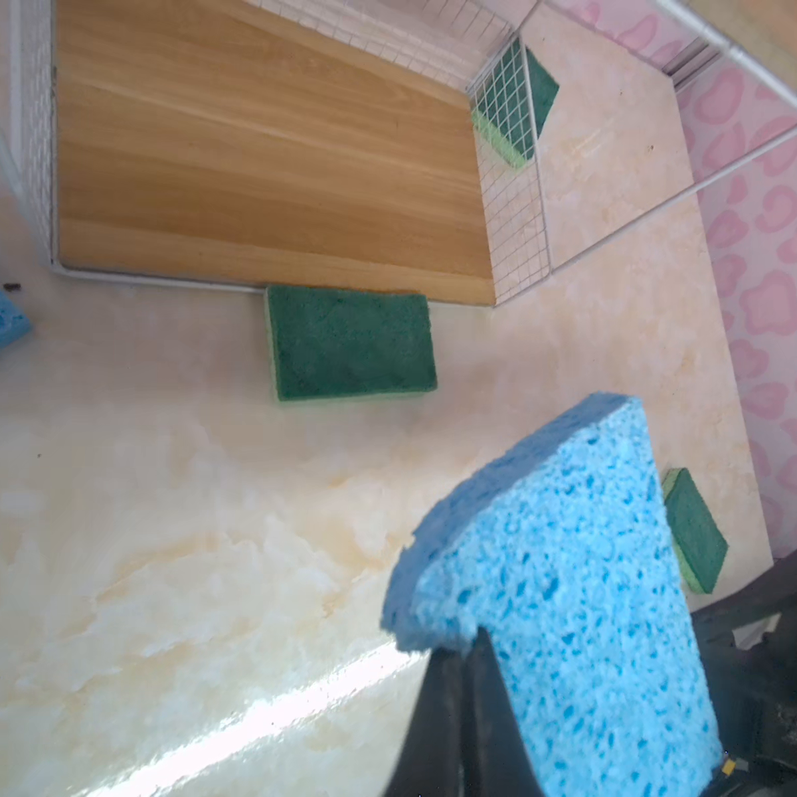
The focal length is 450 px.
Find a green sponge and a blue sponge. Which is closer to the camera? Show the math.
Green sponge: at (349, 339), depth ~ 30.2 cm
Blue sponge: at (539, 557), depth ~ 9.4 cm
Depths: 9.4 < 30.2
Answer: blue sponge
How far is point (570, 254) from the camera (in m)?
0.48
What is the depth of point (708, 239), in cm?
71.3
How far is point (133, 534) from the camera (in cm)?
23.7
